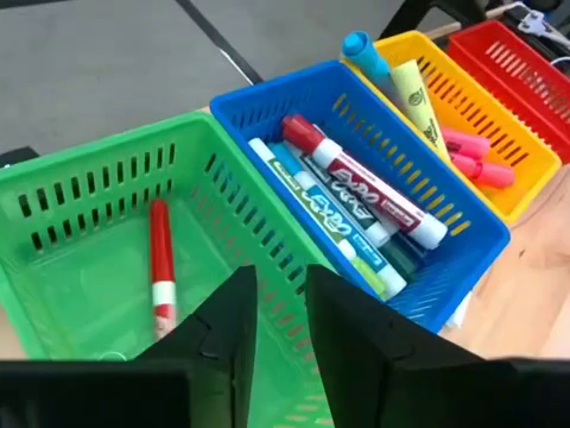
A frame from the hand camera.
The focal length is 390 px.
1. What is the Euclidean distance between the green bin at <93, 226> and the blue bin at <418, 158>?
about 195 mm
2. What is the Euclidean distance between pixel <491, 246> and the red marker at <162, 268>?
about 178 mm
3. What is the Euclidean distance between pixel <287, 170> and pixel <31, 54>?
about 1476 mm
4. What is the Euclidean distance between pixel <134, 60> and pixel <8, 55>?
about 429 mm
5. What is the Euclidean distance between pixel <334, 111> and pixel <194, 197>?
about 121 mm
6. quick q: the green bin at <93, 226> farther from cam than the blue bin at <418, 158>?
no
